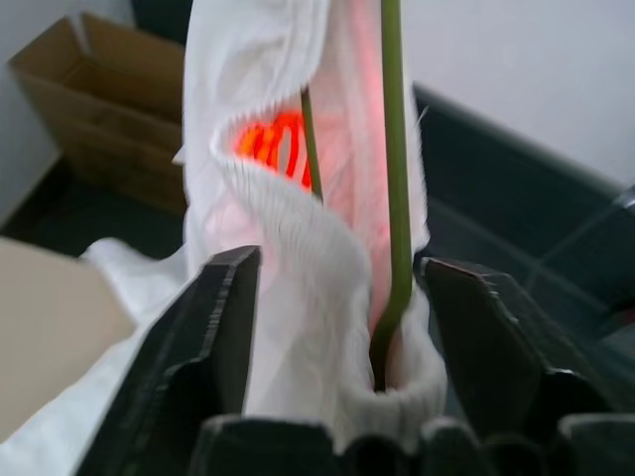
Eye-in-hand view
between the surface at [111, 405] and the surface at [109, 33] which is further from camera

surface at [109, 33]

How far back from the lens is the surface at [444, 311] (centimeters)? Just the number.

8.3

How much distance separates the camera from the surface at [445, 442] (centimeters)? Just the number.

5.4

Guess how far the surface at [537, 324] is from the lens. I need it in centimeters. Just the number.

6.5

